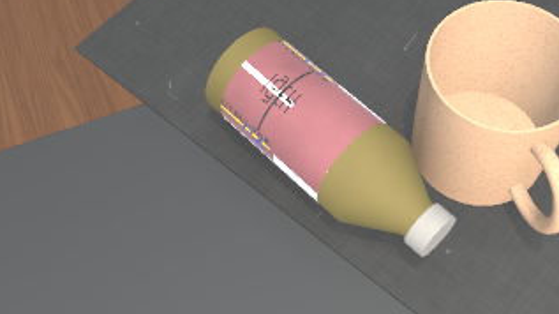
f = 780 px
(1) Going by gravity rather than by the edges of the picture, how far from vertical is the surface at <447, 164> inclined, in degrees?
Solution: roughly 2 degrees
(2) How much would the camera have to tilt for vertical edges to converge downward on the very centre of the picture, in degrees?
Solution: roughly 29 degrees
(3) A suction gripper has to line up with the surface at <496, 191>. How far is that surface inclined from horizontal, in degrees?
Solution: roughly 88 degrees
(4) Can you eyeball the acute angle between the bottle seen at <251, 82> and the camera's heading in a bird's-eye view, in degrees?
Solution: roughly 40 degrees
